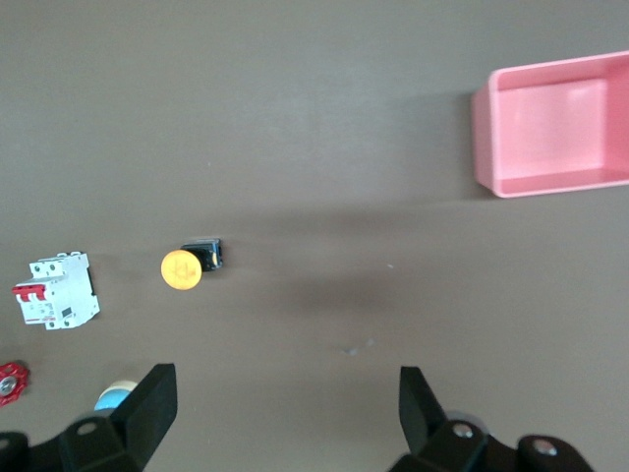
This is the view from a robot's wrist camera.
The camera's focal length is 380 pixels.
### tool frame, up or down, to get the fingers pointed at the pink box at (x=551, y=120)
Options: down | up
up

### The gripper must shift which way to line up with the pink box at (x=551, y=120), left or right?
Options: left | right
right

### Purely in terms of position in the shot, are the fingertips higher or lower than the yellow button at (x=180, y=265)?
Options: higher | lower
lower

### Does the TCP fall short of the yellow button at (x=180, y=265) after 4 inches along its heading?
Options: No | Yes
Yes

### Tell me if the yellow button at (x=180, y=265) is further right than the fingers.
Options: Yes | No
No

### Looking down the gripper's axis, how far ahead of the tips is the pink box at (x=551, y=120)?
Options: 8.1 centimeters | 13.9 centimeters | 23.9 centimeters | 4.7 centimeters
23.9 centimeters

